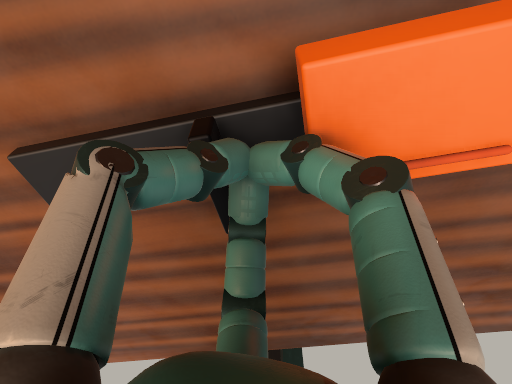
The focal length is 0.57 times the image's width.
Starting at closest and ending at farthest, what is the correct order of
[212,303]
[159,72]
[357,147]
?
[357,147] < [159,72] < [212,303]

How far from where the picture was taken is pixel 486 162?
12.7cm

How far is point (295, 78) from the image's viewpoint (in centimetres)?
15.7

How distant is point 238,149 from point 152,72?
2.88 inches

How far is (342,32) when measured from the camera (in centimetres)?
14.3

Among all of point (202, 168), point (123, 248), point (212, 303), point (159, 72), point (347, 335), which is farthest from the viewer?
point (347, 335)

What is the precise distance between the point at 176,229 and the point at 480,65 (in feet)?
0.673

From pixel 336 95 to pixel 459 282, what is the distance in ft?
0.861

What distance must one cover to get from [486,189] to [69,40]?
26.7 cm

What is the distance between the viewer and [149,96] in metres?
0.164

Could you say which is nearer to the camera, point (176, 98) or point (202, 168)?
point (202, 168)

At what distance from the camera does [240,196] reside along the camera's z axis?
0.132 meters

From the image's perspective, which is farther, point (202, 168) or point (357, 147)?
point (357, 147)

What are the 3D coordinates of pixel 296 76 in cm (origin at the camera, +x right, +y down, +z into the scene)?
(2.1, -6.1, 15.6)

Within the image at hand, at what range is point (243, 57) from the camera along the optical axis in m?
0.150

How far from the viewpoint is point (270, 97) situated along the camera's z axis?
0.160 metres

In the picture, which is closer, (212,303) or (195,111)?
(195,111)

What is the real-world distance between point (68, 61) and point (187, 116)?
64 mm

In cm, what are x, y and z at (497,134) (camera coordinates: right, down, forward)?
(9.6, -2.3, 11.8)

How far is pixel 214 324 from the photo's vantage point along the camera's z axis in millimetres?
335

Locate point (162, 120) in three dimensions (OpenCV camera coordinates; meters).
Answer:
(-0.053, -0.040, 0.168)

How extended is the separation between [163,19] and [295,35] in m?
0.063

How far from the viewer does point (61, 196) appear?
69 millimetres
